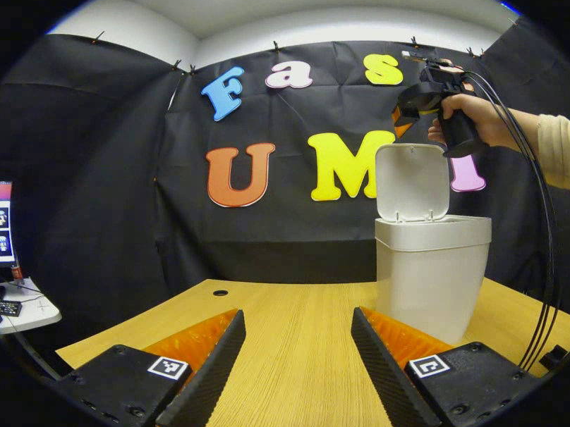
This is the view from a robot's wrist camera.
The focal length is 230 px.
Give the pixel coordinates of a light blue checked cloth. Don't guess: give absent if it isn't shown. absent
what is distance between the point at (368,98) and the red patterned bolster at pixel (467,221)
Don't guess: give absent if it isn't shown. absent
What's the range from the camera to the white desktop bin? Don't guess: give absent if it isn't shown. Looks like 26.3 cm.
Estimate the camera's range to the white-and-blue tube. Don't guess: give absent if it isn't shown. absent
